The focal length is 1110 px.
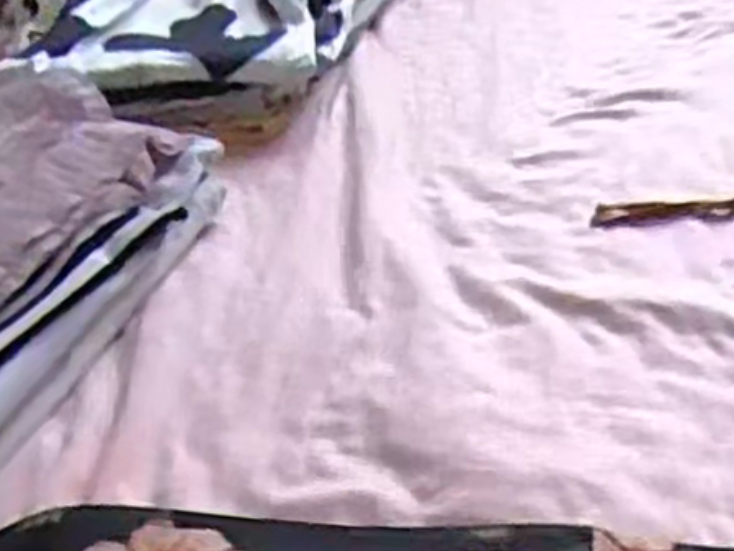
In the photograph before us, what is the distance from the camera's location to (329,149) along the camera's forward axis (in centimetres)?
84.3

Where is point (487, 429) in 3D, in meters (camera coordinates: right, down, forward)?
(0.060, 0.076, 0.550)

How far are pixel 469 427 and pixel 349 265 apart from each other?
0.574ft

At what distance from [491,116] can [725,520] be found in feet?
1.439

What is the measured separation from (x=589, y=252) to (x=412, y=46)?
376mm

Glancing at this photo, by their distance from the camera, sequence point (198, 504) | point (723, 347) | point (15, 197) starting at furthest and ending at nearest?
point (15, 197), point (723, 347), point (198, 504)

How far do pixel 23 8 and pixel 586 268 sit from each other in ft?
2.190

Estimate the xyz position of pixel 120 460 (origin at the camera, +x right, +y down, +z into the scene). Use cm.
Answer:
(-12.6, 9.4, 56.2)

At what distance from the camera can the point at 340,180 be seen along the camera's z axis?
2.616 feet

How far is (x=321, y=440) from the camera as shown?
56.2cm

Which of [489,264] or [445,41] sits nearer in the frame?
[489,264]

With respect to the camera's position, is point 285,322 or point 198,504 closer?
point 198,504

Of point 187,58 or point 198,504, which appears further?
point 187,58

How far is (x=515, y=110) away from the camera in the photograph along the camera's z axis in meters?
0.870

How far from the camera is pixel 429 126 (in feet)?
2.810

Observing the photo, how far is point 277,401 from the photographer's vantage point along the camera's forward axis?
0.590m

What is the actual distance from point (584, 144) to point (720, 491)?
0.356m

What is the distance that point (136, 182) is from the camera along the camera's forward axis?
2.289 feet

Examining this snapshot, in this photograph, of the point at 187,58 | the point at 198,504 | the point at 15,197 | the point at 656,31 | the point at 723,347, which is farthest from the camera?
the point at 656,31

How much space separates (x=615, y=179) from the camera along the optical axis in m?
0.765

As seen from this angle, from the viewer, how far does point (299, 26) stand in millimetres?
897

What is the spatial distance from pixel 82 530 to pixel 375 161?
1.374 ft

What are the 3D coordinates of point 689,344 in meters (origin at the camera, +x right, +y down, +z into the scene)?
(0.174, 0.037, 0.602)
